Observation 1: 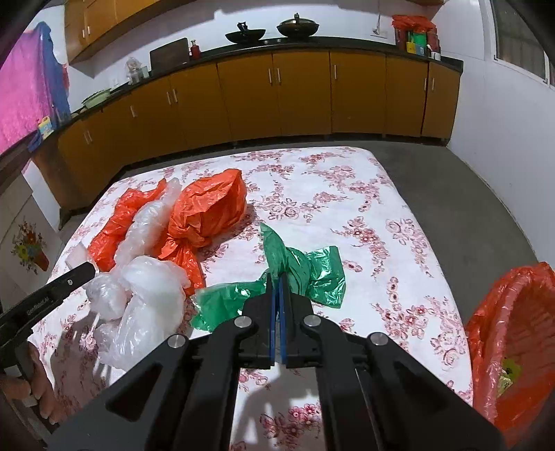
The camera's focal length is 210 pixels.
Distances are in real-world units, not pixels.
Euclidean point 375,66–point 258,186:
1.46 meters.
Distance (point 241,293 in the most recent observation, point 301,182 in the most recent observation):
0.18 meters.
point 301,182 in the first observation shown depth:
0.28 meters.
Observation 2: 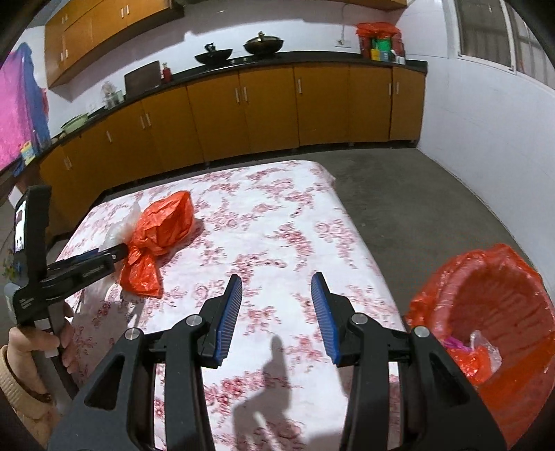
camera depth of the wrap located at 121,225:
0.22 meters.
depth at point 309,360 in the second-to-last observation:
0.06 meters.
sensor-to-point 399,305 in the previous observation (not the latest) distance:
0.14 meters.
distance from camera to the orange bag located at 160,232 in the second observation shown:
0.22 meters.
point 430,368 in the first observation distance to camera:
0.10 meters.
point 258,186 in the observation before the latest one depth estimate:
0.28 meters.
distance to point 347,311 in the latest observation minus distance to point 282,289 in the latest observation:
-0.11 meters.
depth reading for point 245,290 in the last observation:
0.20 meters.
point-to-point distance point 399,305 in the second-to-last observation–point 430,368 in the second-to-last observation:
0.06 meters.
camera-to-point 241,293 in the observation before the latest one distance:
0.14 meters.
